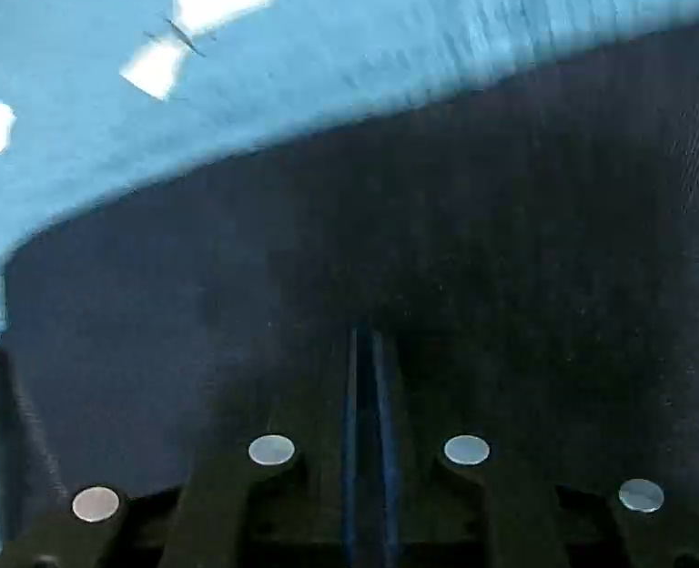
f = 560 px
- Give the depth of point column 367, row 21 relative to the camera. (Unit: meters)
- Roughly 0.195 m.
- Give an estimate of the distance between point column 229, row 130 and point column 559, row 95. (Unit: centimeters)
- Roughly 13.7 cm.
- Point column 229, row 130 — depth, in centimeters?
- Roughly 22.6 cm.
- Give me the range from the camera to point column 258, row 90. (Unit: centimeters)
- Roughly 22.0 cm.
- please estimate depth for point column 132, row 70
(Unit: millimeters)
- Roughly 264 mm.
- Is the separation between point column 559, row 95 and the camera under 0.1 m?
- No.
